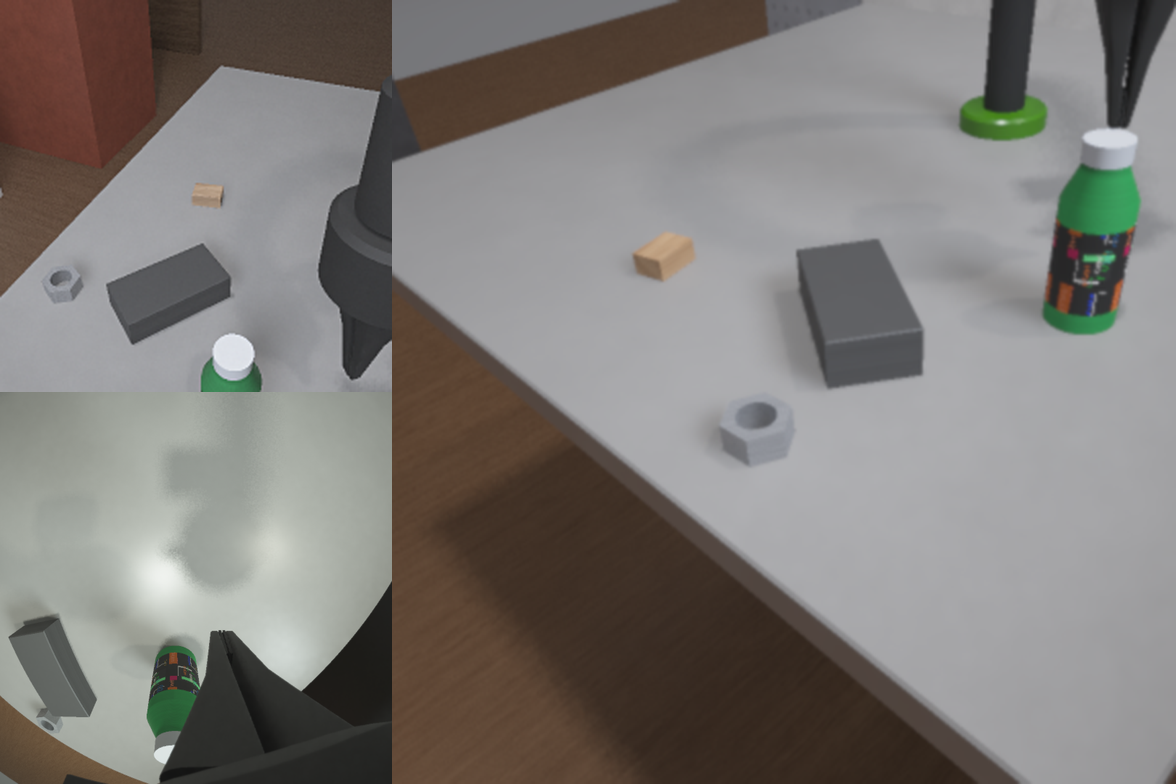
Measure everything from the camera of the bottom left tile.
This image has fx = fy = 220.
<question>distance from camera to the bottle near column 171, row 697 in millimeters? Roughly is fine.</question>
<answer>Roughly 155 mm.</answer>
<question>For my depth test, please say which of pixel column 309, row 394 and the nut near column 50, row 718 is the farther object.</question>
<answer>The nut near column 50, row 718.</answer>
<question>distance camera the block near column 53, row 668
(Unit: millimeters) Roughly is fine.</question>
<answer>Roughly 193 mm.</answer>
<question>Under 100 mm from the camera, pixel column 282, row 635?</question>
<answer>No.</answer>
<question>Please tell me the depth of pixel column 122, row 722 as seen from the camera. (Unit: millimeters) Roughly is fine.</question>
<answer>Roughly 264 mm.</answer>
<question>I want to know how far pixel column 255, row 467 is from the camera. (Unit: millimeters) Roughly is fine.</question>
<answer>Roughly 194 mm.</answer>
